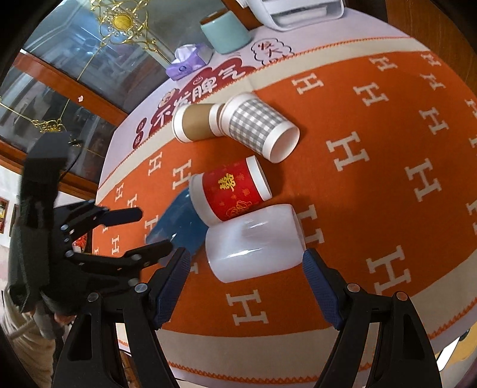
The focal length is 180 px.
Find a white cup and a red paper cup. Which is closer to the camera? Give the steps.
White cup: pixel (264, 241), depth ≈ 16.2 cm
Red paper cup: pixel (224, 193), depth ≈ 19.1 cm
Compare the depths: 16.2 < 19.1
Answer: white cup
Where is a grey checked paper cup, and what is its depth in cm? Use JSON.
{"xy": [250, 121], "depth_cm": 19.7}
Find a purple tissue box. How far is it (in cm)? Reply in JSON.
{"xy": [201, 55], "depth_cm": 39.5}
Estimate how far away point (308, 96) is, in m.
0.242
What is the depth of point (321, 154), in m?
0.212
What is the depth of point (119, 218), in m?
0.177
